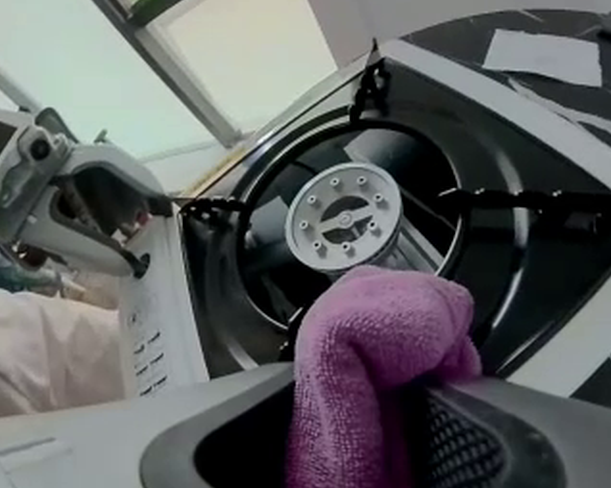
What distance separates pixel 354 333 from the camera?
0.09 meters

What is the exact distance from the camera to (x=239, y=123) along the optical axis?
157.1 centimetres

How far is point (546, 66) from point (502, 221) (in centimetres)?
26.4

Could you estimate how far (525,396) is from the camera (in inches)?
2.47

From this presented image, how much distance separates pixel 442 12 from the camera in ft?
1.49

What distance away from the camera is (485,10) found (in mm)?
410

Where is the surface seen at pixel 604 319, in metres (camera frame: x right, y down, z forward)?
(0.110, 0.032, 0.074)

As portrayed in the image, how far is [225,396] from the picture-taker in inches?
3.10

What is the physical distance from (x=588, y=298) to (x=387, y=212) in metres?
0.10

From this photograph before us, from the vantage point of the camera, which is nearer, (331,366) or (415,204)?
(331,366)

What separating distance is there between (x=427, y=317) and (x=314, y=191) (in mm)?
109

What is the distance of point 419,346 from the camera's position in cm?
8.4

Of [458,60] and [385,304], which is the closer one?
[385,304]

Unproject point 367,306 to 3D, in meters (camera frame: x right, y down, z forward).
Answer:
(0.020, 0.020, 0.091)

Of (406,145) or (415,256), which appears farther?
(406,145)

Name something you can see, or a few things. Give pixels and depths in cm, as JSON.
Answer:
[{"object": "folded purple cloth", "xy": [381, 333], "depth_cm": 8.5}]

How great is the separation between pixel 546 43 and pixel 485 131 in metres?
0.27

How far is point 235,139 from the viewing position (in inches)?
64.04
